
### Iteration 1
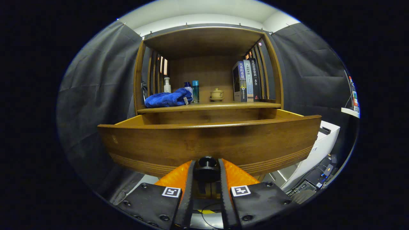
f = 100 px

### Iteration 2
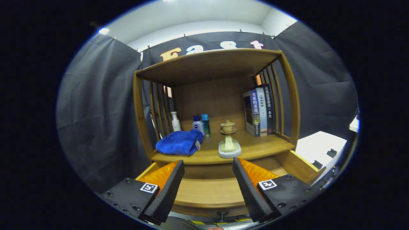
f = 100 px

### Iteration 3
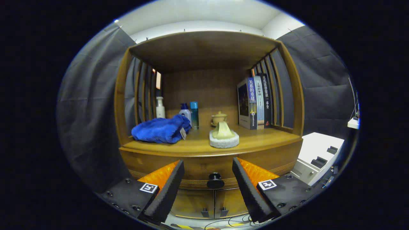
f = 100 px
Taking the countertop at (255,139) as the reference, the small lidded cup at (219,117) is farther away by 0.22 m.
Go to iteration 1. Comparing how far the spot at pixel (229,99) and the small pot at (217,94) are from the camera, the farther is the spot at pixel (229,99).
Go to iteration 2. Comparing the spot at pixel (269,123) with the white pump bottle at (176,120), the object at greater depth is the white pump bottle at (176,120).
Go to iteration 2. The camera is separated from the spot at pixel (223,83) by 0.64 m.
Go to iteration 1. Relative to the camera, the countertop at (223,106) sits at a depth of 0.34 m.
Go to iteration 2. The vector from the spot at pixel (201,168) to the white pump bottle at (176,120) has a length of 0.34 m.
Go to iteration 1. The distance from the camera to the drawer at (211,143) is 0.15 m.
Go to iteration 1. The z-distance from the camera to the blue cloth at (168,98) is 0.37 m.
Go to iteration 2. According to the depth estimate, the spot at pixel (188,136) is 0.42 m from the camera.
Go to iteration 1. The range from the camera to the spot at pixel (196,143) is 0.15 m.
